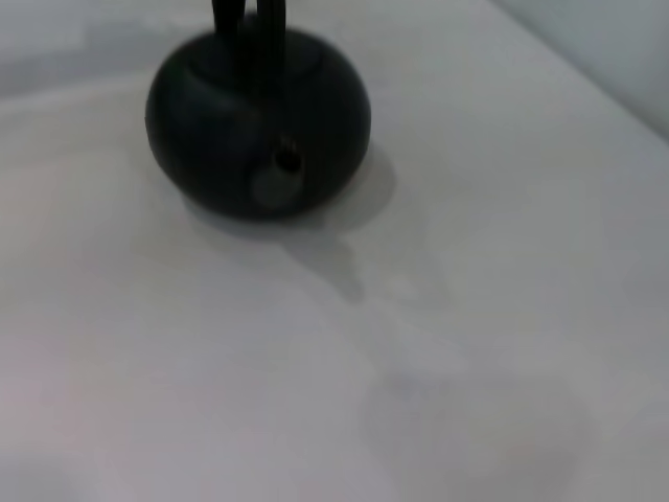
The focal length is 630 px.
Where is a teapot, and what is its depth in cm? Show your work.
Pixel: (259, 130)
Edge pixels: (181, 46), (335, 191)
Apparent span = √((335 − 181)² + (191 − 46)²) = 212 px
Real span ≈ 11.5 cm
Distance from the camera = focal length × real span / apparent span = 630 × 11.5 / 212 = 34.2 cm
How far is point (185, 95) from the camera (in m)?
0.328
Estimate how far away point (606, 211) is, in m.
0.392
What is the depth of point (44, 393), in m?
0.293
